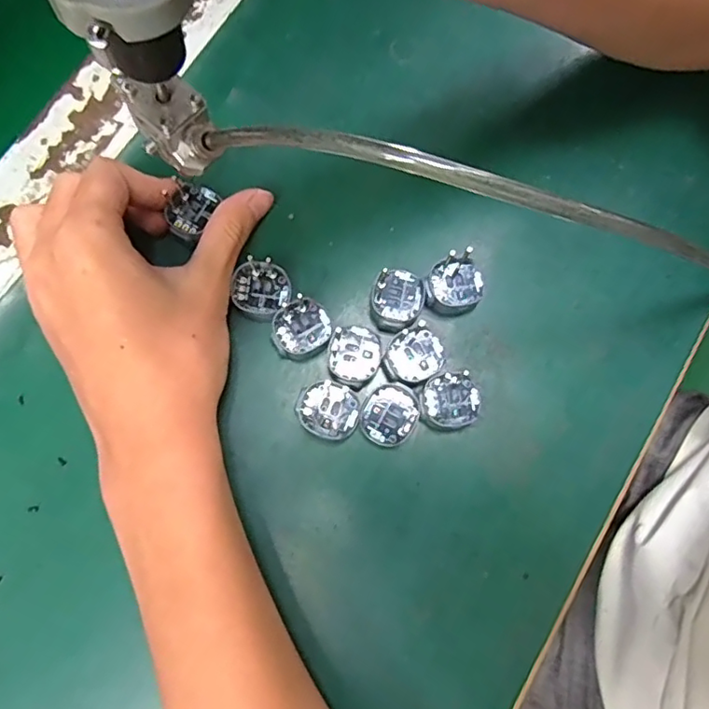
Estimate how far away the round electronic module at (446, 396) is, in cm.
26.2
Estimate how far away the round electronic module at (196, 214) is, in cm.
27.1
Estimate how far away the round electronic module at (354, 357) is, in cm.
26.0
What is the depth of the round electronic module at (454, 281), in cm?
27.1
